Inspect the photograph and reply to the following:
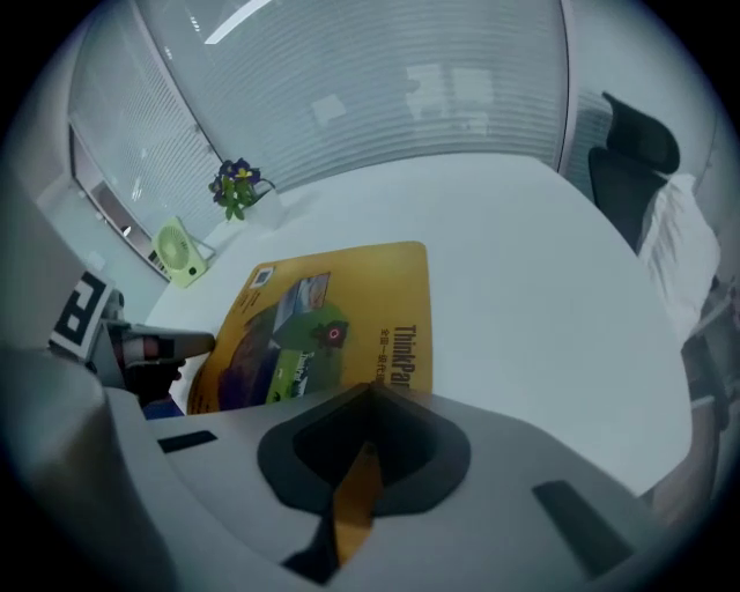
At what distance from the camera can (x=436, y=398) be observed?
8.2 centimetres

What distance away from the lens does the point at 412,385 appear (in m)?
0.100

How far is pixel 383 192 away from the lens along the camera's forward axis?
266 mm

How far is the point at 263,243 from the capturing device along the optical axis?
286 mm

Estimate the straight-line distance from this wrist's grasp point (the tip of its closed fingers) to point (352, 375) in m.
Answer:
0.010

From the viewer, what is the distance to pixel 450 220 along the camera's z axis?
18.1 cm

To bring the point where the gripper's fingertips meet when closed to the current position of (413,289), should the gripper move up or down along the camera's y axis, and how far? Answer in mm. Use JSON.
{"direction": "up", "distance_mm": 58}

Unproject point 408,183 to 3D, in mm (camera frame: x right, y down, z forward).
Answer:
(64, -194, 266)

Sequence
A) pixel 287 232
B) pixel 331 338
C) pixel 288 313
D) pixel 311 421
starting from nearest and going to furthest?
1. pixel 311 421
2. pixel 331 338
3. pixel 288 313
4. pixel 287 232

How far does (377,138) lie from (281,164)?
29.6 centimetres

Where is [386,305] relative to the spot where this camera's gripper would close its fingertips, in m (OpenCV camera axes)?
(0.019, -0.045, 0.032)

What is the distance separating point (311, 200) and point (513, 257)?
0.374 m

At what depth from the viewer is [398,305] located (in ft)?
0.447

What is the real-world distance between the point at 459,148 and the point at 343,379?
53.6cm

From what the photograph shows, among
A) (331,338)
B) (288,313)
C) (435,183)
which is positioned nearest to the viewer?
(331,338)

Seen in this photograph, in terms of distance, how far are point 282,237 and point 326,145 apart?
13.08 inches

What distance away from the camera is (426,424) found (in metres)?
0.061

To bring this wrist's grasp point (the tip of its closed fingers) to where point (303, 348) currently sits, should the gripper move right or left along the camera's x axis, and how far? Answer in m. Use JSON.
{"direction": "left", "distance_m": 0.049}

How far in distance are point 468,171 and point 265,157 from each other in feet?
1.842

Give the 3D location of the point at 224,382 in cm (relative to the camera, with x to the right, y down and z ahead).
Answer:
(-14.7, 8.6, 13.4)

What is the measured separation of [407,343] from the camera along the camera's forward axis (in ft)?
0.383

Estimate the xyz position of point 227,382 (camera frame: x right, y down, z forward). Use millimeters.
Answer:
(-143, 85, 134)

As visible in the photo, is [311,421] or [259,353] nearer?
[311,421]

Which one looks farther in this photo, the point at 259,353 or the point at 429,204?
the point at 429,204

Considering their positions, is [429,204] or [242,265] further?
[242,265]

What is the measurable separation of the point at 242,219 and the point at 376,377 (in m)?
0.318

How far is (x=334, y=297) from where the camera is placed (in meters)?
0.159
